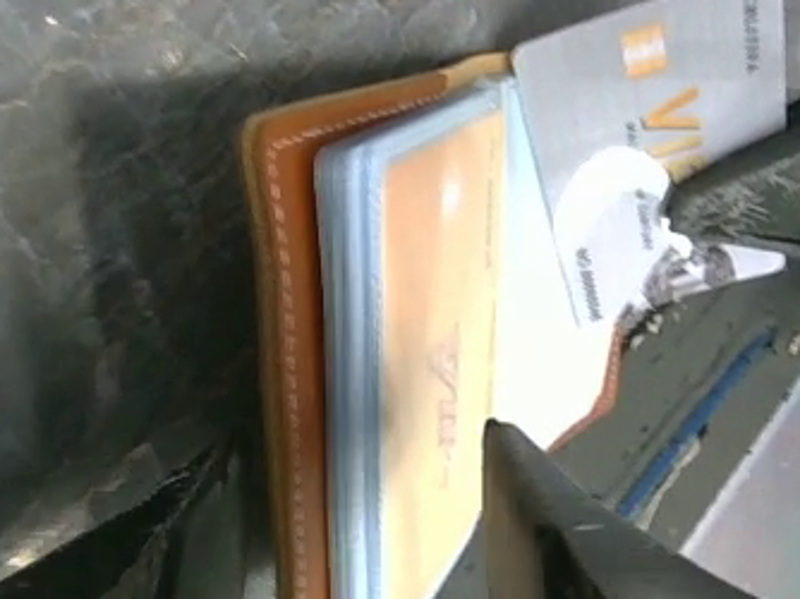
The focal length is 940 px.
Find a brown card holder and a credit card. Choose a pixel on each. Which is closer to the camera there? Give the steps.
Brown card holder: at (283, 137), depth: about 12.6 cm
Credit card: at (640, 92), depth: about 19.7 cm
Compare the depths: 12.6 < 19.7
Closer: brown card holder
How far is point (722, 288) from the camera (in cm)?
33.6
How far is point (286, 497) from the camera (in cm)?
14.1
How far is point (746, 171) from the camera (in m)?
0.207
